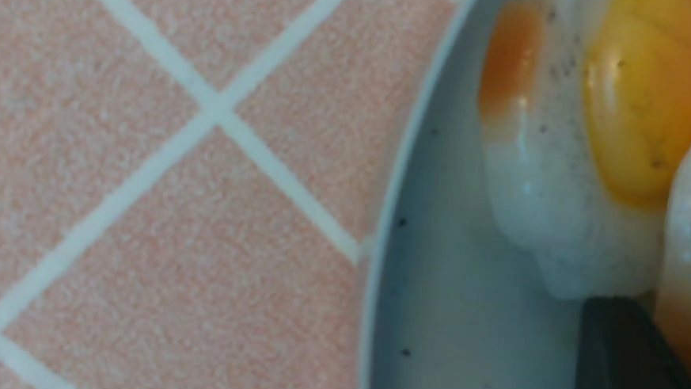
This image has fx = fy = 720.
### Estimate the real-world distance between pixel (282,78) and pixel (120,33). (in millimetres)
approx. 22 mm

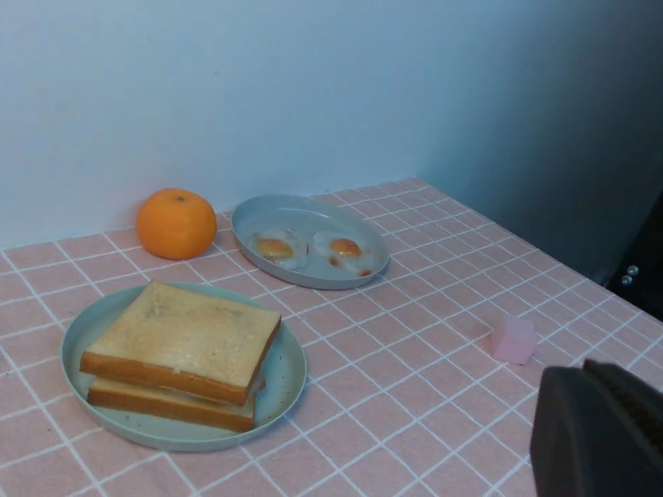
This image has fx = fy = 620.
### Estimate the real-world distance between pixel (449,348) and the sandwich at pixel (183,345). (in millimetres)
approx. 283 mm

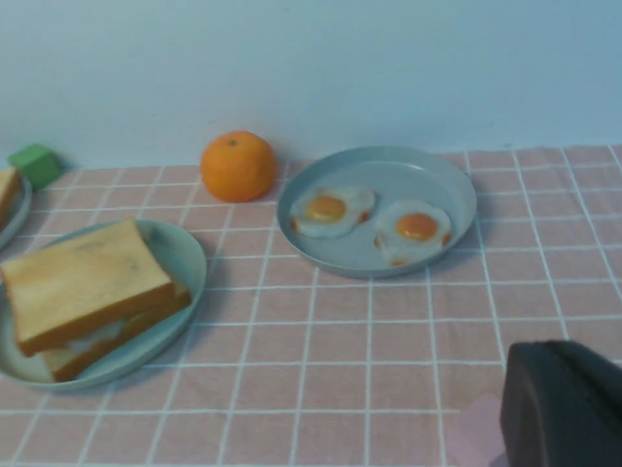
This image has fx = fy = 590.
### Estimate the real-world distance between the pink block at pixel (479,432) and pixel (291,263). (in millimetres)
approx. 234 mm

